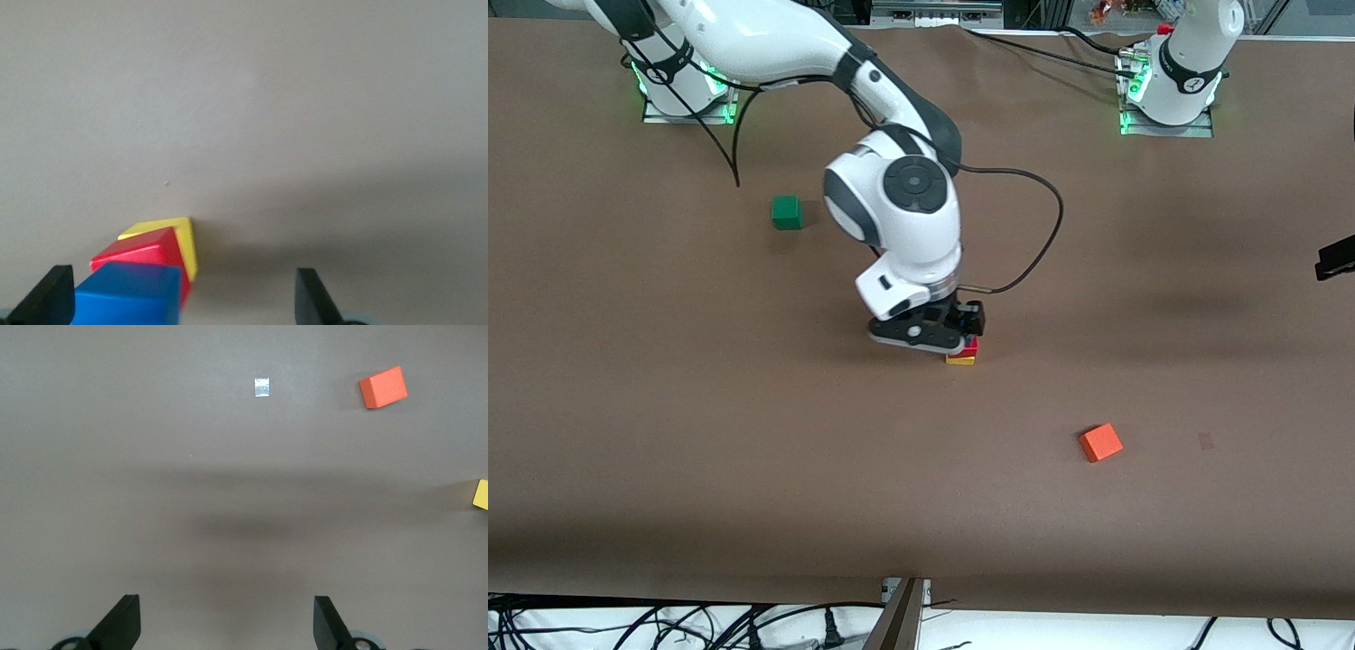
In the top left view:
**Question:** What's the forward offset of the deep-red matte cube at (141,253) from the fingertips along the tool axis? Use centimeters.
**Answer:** About 6.6 cm.

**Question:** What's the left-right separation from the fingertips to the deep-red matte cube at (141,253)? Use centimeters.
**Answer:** Roughly 3.3 cm left for the deep-red matte cube at (141,253).

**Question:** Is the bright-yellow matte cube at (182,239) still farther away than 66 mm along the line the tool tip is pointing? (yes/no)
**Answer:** Yes

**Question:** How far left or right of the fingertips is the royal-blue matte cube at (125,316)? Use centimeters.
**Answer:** That's 3.1 cm left.

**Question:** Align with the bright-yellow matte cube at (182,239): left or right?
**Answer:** The answer is left.

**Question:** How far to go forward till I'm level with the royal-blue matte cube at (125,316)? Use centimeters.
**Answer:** Around 1.2 cm forward.

